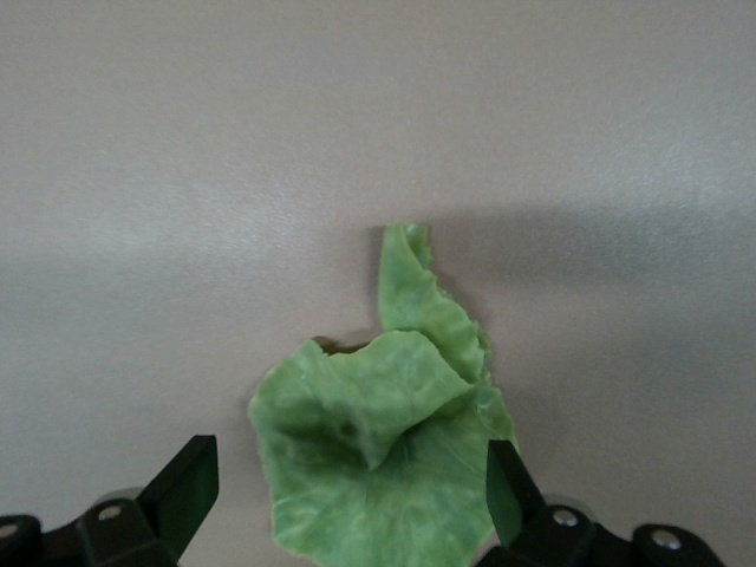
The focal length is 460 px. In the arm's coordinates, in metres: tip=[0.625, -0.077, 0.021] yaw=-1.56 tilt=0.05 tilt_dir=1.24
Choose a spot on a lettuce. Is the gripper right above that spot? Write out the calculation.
Lettuce: pixel (384, 455)
Going straight down, the gripper lands at: (357, 443)
Error right in the image ≈ 0.011 m
Error up in the image ≈ -0.005 m
Image right, in the arm's axes = (cos(yaw), sin(yaw)) = (cos(-1.56), sin(-1.56)) = (0.011, -1.000)
Image up, in the arm's axes = (-sin(yaw), cos(yaw)) = (1.000, 0.011)
Move = error right × image right + error up × image up = 0.011 × (0.011, -1.000) + (-0.005) × (1.000, 0.011) = (-0.005, -0.011) m
Goal = tip + move = (0.625, -0.077) + (-0.005, -0.011) = (0.620, -0.088) m
Distance to move = √((-0.005)² + (-0.011)²) = 0.012 m
Lined up (within 0.02 m)? 0.012 < 0.02, so yes
